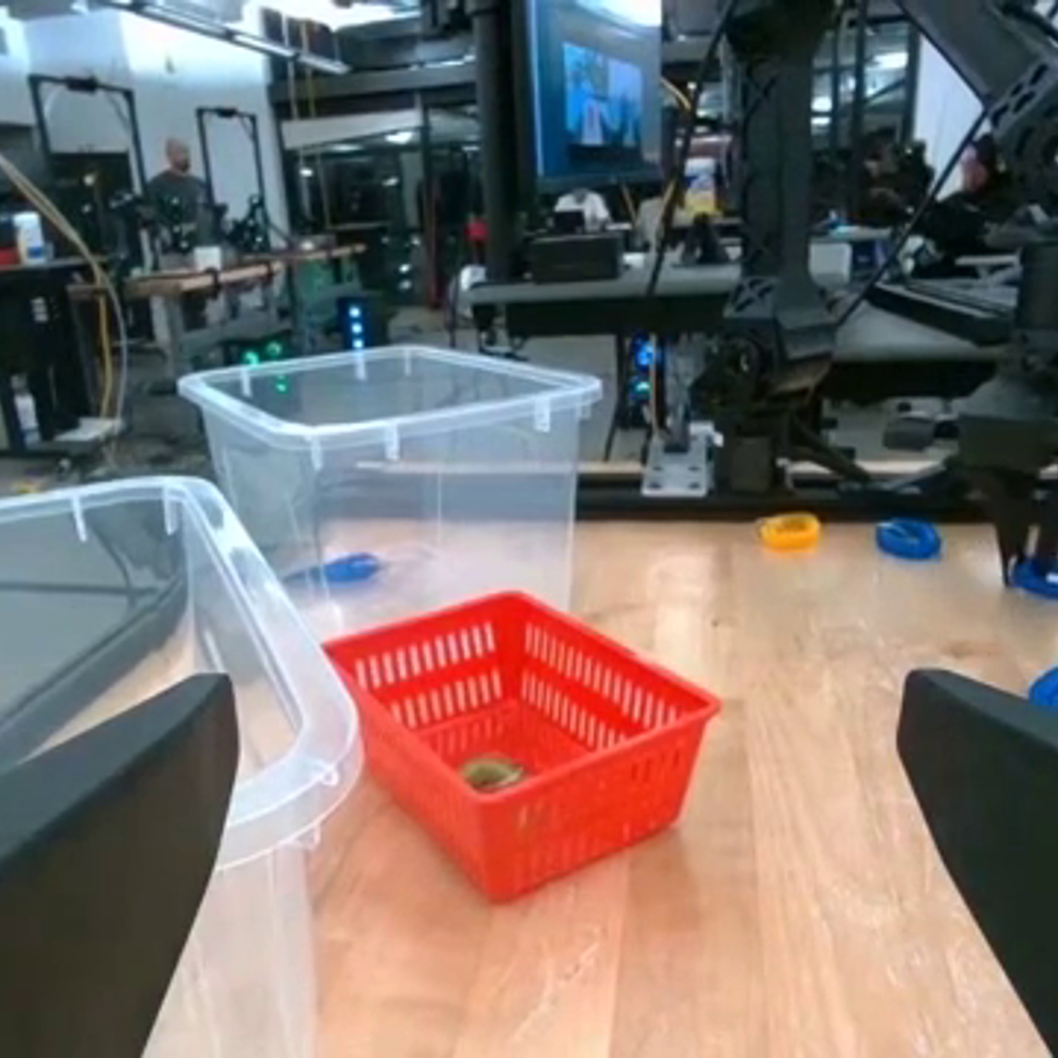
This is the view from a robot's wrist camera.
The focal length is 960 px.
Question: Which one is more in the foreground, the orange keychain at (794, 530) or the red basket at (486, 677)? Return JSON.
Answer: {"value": "red basket"}

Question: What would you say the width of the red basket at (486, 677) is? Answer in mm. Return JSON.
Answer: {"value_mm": 124}

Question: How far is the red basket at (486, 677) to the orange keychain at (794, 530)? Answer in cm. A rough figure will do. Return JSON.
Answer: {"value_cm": 31}

